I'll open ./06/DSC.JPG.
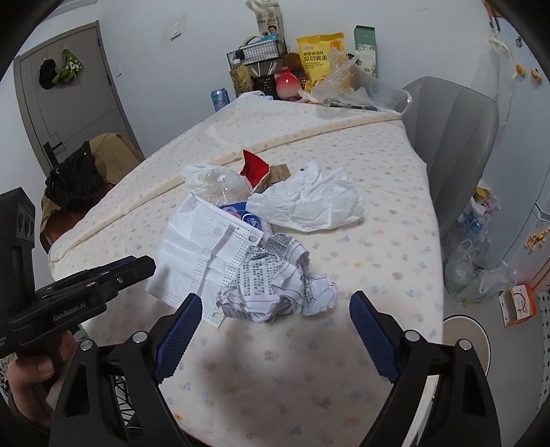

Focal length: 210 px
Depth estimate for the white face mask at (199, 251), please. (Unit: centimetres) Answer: ~18.2 cm
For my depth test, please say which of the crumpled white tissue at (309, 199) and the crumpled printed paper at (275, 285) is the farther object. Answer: The crumpled white tissue
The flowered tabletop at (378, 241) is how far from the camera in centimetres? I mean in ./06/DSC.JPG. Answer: ~19.4 cm
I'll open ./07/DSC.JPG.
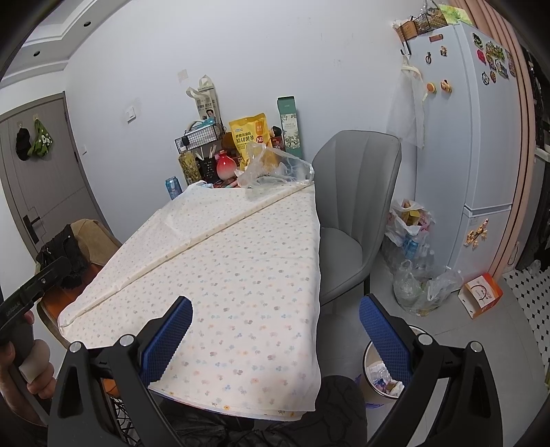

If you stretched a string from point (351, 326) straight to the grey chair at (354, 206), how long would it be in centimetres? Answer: ~62.4 cm
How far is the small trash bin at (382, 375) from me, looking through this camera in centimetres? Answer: ~57.8 cm
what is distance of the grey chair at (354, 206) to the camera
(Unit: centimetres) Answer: ~86.7 cm
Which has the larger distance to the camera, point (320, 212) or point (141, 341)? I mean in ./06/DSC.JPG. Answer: Point (320, 212)
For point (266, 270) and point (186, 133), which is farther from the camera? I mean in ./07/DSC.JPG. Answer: Point (186, 133)
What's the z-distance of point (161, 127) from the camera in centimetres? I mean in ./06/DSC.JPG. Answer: ~131.8 cm
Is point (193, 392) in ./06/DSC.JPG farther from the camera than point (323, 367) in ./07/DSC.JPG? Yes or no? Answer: No
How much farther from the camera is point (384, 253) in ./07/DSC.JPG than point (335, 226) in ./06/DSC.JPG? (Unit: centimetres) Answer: 111.3 cm
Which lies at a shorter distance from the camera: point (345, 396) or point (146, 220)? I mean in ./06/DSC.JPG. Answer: Point (345, 396)
